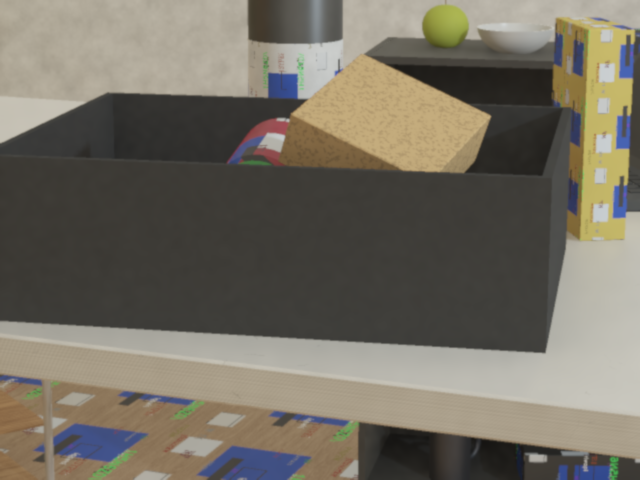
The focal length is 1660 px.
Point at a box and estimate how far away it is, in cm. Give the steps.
Position in the image: (595, 121)
Edges: (587, 240), (595, 17)
Size in pixels = sqrt((595 - 587)^2 + (240 - 17)^2) = 223 px
Real size ≈ 19.4 cm
Depth = focal length * real size / size in pixels = 1660 * 19.4 / 223 = 144.4 cm
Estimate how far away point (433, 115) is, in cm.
119.4
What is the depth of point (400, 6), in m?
4.644
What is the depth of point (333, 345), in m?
1.133
